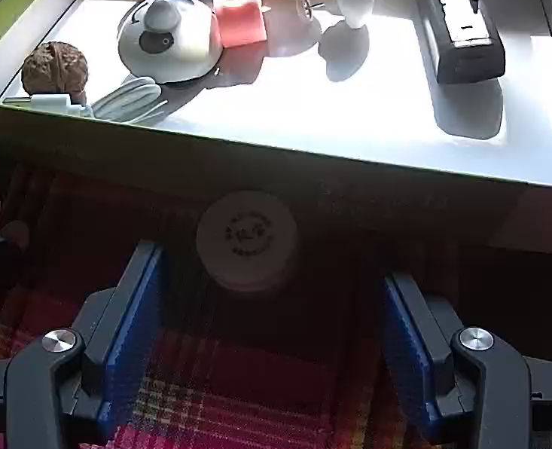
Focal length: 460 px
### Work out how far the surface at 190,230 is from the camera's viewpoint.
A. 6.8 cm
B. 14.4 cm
B.

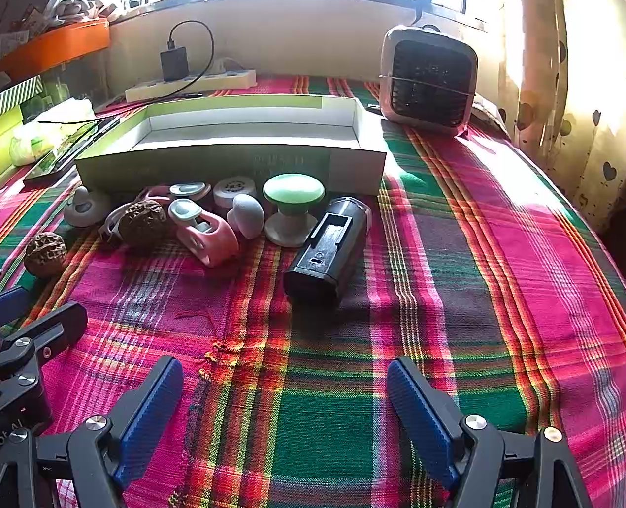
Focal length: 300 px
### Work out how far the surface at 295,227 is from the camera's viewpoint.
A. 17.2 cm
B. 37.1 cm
A.

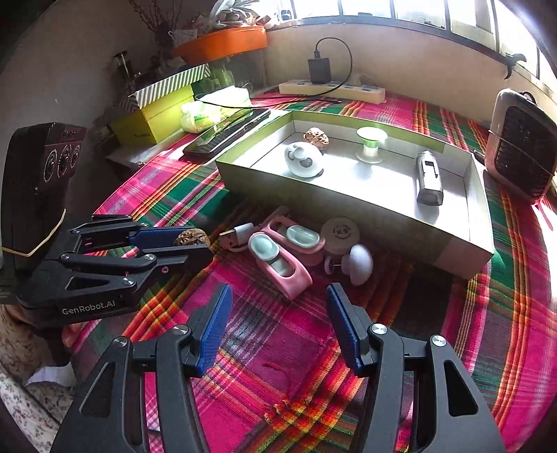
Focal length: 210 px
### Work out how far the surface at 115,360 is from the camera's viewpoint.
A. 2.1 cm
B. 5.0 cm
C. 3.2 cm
B.

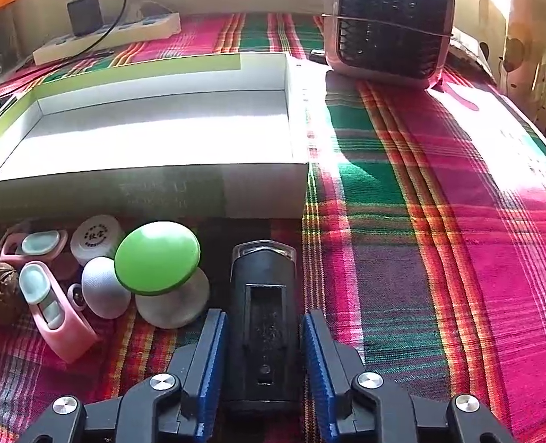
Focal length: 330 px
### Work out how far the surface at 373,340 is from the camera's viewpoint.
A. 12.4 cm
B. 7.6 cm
A.

